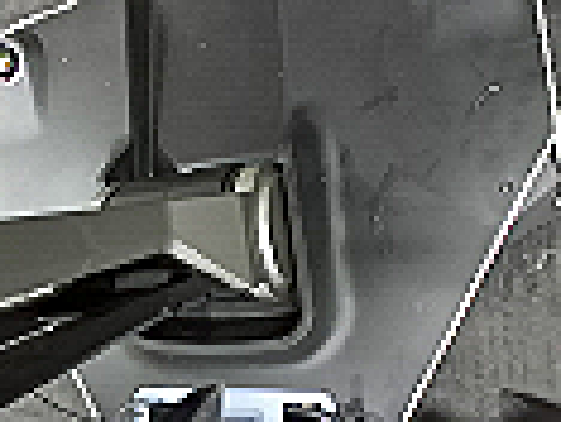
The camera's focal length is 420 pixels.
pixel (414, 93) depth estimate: 15.0 inches
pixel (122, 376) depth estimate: 18.8 inches
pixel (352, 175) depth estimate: 15.6 inches
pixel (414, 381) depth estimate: 14.6 inches
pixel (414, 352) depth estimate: 14.7 inches
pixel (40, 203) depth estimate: 20.6 inches
